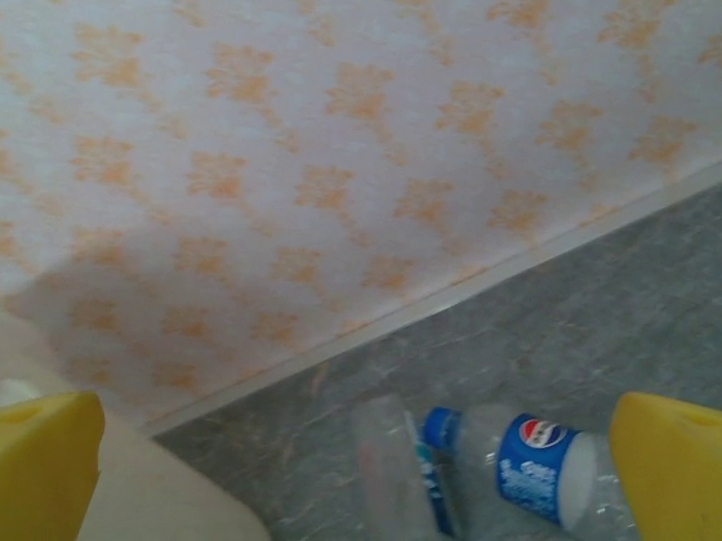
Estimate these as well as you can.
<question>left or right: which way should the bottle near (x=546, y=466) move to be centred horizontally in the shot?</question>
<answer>left</answer>
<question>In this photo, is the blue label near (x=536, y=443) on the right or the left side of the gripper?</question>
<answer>right</answer>
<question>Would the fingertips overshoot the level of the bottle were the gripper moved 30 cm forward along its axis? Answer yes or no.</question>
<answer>yes</answer>
